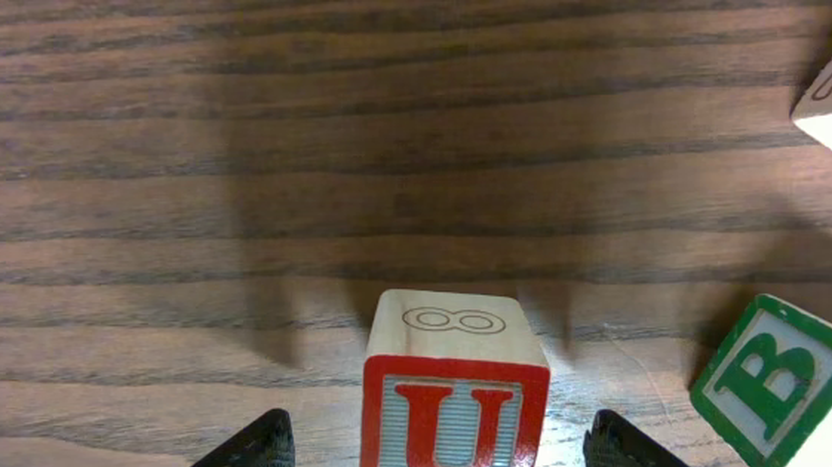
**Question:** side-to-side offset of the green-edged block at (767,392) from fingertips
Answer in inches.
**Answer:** Right: 2.5 in.

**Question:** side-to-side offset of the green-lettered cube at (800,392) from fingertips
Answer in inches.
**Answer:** Right: 2.6 in.

